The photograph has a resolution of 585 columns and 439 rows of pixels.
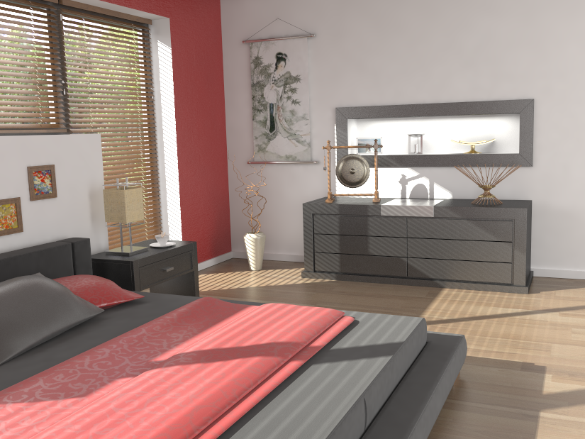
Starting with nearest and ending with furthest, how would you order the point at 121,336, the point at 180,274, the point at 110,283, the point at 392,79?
the point at 121,336, the point at 110,283, the point at 180,274, the point at 392,79

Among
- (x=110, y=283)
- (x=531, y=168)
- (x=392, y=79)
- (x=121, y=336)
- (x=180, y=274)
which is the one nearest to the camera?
(x=121, y=336)

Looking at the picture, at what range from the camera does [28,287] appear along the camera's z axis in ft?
9.31

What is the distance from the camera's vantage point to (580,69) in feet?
15.0

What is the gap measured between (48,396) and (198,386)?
50 cm

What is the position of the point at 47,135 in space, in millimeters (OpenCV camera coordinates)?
(-1466, -502, 3801)

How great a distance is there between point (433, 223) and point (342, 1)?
2.05m

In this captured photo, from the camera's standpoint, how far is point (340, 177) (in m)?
5.07

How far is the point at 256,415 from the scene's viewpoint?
196cm

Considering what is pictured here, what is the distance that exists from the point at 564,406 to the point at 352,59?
3455mm

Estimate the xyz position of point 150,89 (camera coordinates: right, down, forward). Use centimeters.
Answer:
(-115, -106, 513)

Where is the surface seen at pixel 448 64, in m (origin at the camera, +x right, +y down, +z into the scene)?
(1.24, -1.22, 4.95)

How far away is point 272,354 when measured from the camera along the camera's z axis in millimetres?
2350

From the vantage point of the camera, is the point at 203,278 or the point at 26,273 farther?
the point at 203,278

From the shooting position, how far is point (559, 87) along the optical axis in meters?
4.64

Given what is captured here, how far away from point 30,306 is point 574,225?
12.6ft

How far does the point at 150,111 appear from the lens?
202 inches

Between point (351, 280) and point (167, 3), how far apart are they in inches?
103

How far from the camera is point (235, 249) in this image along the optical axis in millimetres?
6011

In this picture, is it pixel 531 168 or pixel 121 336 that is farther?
pixel 531 168

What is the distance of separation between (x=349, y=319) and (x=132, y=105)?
2.99m

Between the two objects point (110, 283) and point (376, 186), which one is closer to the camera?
point (110, 283)

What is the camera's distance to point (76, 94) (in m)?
4.39
